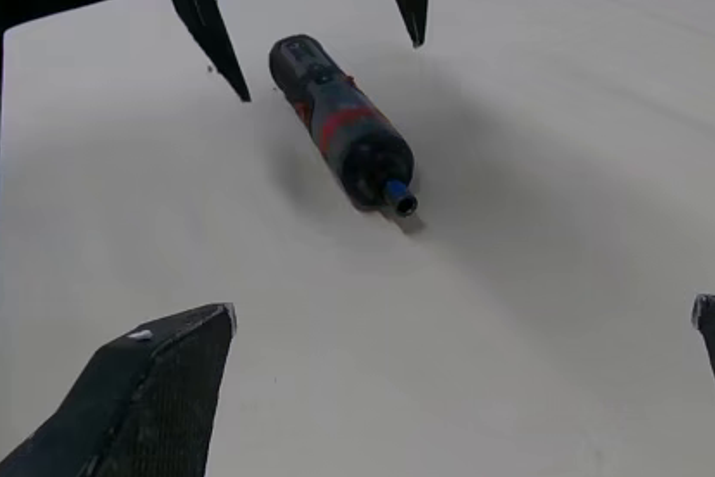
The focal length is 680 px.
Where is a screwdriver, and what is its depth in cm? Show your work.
Position in the image: (346, 133)
Opposite edges: (316, 146), (377, 107)
Size in the image = sqrt((377 - 316)**2 + (146 - 107)**2) = 72 px
Real size ~ 3.4 cm
Distance from the camera = focal length * real size / size in the image = 680 * 3.4 / 72 = 32.1 cm
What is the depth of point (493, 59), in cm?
39.2
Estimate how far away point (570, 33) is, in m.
0.405
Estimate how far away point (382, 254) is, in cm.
27.1
